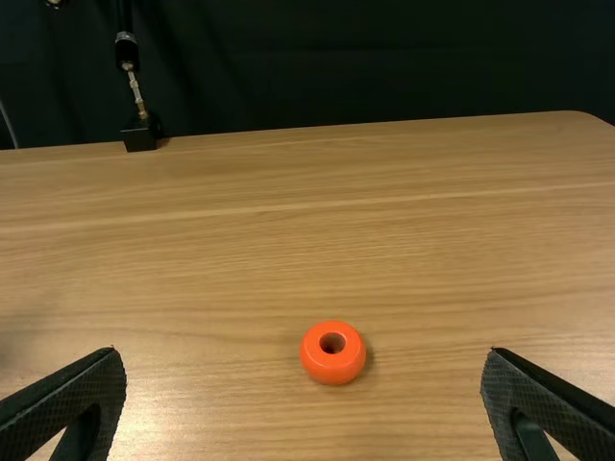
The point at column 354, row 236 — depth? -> The z-distance from the camera to the point at column 354, row 236 is 36.6 cm.
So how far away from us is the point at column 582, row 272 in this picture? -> Looking through the camera, the point at column 582, row 272 is about 30.9 cm away.
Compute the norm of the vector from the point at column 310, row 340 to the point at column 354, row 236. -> As the crow flies, the point at column 310, row 340 to the point at column 354, row 236 is 14.3 cm.
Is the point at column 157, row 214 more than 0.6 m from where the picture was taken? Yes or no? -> no
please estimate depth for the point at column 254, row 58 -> From the viewpoint of this photo, the point at column 254, row 58 is 65.3 cm away.
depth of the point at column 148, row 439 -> The camera sees the point at column 148, row 439 at a depth of 22.1 cm.
